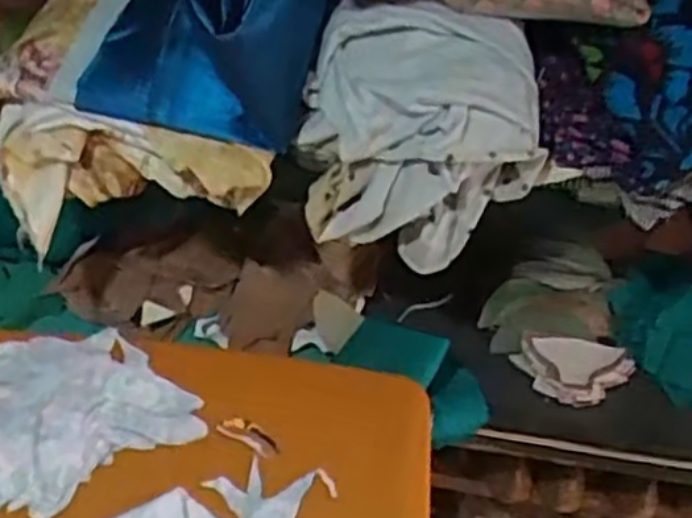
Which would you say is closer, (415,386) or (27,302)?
(415,386)

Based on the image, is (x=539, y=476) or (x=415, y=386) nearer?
(x=415, y=386)

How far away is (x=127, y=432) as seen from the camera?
72.5 cm

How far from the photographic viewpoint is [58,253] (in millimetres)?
971

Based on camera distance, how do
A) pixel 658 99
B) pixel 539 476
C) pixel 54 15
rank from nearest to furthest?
pixel 658 99
pixel 54 15
pixel 539 476

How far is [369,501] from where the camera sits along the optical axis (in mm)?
690

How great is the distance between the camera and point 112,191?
780 mm

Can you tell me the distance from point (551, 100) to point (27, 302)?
0.58 m

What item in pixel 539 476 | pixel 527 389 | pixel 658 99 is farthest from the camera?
pixel 539 476

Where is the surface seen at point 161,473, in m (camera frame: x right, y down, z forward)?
(-0.146, 0.170, 0.712)

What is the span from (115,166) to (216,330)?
243 mm

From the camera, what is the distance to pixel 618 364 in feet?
2.87

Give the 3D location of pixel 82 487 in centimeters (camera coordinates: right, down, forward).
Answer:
(-20.4, 17.6, 69.7)

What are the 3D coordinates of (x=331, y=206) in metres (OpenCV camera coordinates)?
(-0.012, -0.043, 0.732)

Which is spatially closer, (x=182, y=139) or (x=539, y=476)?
(x=182, y=139)

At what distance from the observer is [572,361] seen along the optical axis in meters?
0.87

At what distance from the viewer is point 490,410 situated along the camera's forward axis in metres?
0.85

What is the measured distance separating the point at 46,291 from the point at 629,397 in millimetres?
606

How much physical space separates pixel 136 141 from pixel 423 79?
0.24 metres

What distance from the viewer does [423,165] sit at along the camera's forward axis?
681mm

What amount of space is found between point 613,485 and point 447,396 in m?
0.29

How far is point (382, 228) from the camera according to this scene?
2.425 ft

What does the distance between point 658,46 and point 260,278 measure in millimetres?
474
